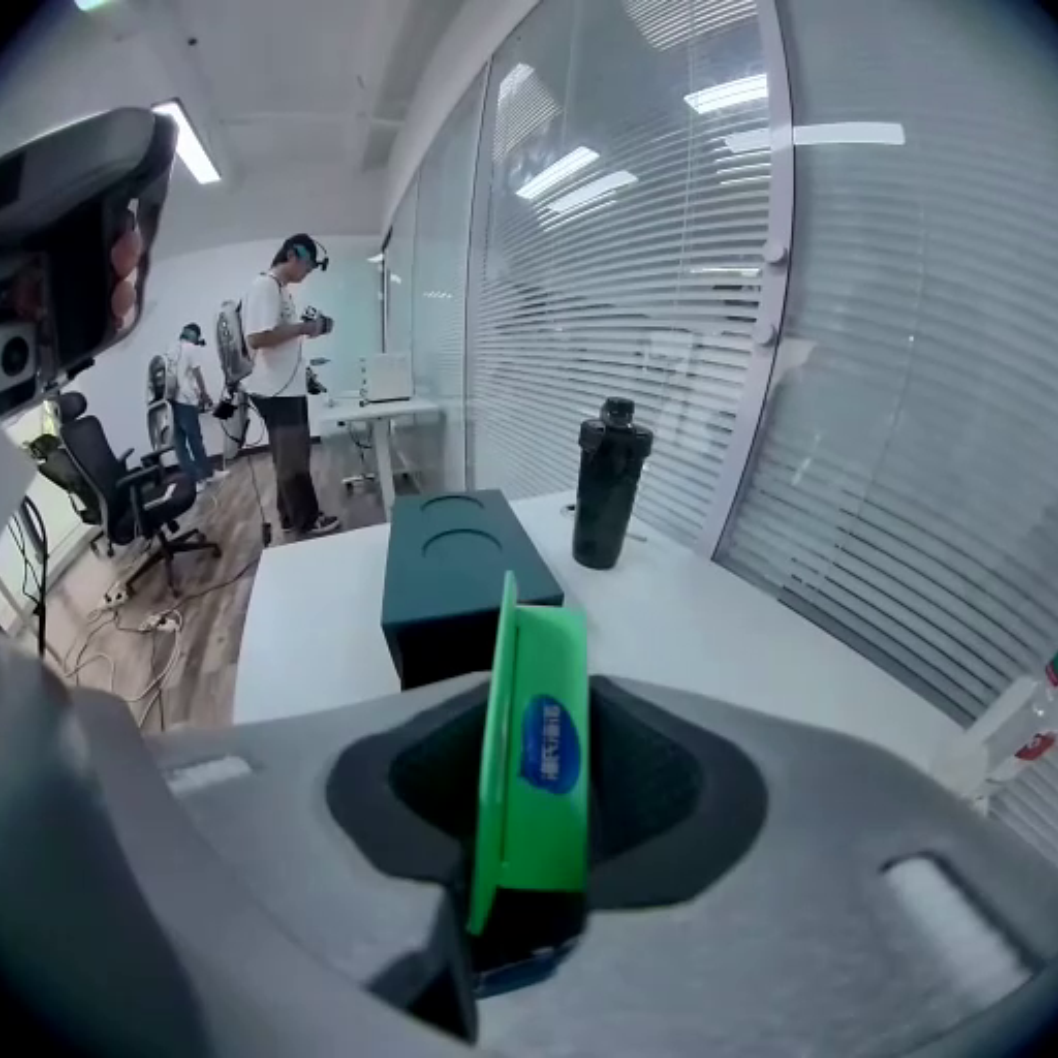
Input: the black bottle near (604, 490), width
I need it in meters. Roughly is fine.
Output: About 0.07 m, judging by the image.
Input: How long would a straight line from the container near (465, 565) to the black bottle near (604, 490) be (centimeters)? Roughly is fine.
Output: Around 18 cm, point to point.
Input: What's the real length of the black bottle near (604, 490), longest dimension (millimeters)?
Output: That's around 219 mm.
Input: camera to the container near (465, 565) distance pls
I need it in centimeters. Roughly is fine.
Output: That's 29 cm.
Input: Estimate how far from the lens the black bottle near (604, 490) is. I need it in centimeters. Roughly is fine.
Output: 36 cm.
